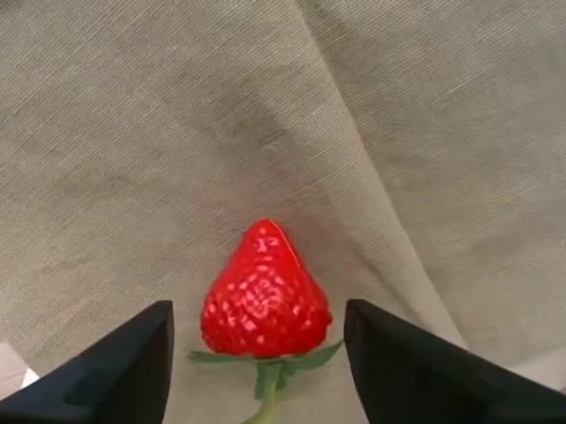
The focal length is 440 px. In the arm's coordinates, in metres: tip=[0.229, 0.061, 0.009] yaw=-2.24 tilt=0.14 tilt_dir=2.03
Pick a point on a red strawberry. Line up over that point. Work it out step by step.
Red strawberry: at (266, 299)
Where the gripper would land: (266, 316)
Error right in the image ≈ -0.001 m
Error up in the image ≈ 0.011 m
Image right, in the arm's axes = (cos(yaw), sin(yaw)) = (cos(-2.24), sin(-2.24)) = (-0.620, -0.784)
Image up, in the arm's axes = (-sin(yaw), cos(yaw)) = (0.784, -0.620)
Move = error right × image right + error up × image up = -0.001 × (-0.620, -0.784) + 0.011 × (0.784, -0.620) = (0.009, -0.006) m
New position = tip + move = (0.229, 0.061) + (0.009, -0.006) = (0.238, 0.055) m
Length of the move = √(0.009² + (-0.006)²) = 0.011 m
Lined up before moving (within 0.02 m)? 0.011 < 0.02, so yes
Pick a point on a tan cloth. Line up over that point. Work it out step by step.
Tan cloth: at (121, 148)
Where the gripper would land: (266, 316)
Error right in the image ≈ -0.035 m
Error up in the image ≈ 0.040 m
Image right, in the arm's axes = (cos(yaw), sin(yaw)) = (cos(-2.24), sin(-2.24)) = (-0.620, -0.784)
Image up, in the arm's axes = (-sin(yaw), cos(yaw)) = (0.784, -0.620)
Move = error right × image right + error up × image up = -0.035 × (-0.620, -0.784) + 0.040 × (0.784, -0.620) = (0.053, 0.003) m
New position = tip + move = (0.229, 0.061) + (0.053, 0.003) = (0.282, 0.064) m
Length of the move = √(0.053² + 0.003²) = 0.053 m
Lined up before moving (within 0.02 m)? 0.053 ≥ 0.02, so no
